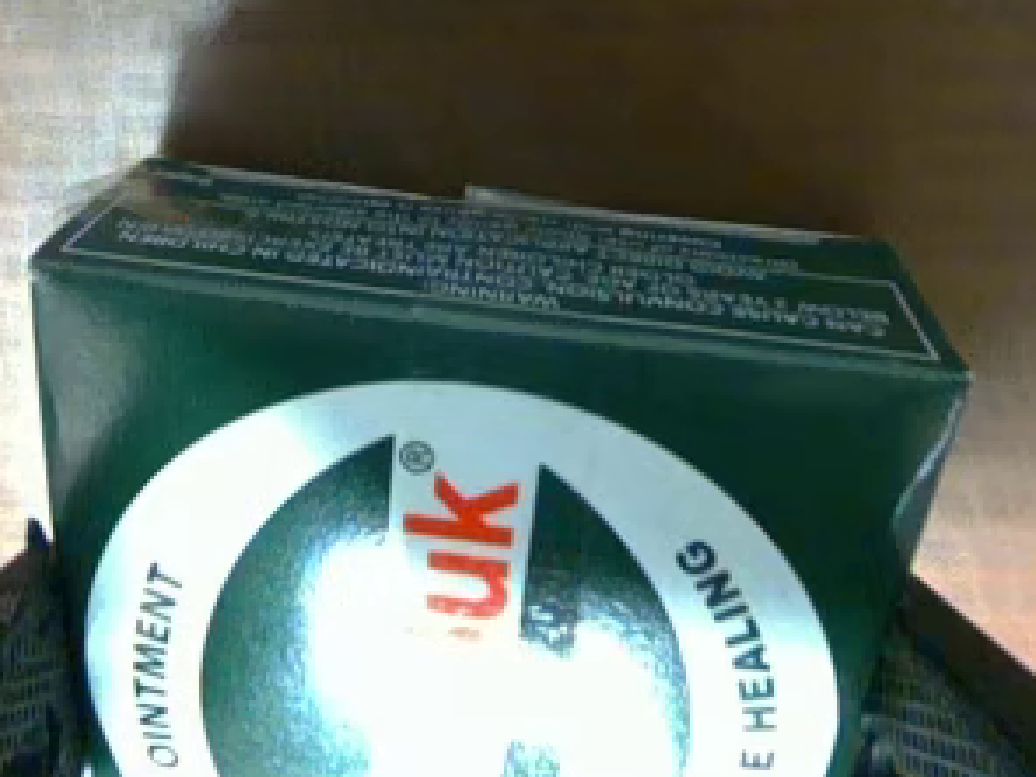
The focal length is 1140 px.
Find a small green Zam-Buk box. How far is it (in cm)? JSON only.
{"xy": [495, 456], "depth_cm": 7.4}
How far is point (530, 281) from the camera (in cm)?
7.9
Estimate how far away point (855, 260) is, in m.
0.089
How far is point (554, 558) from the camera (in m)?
0.076
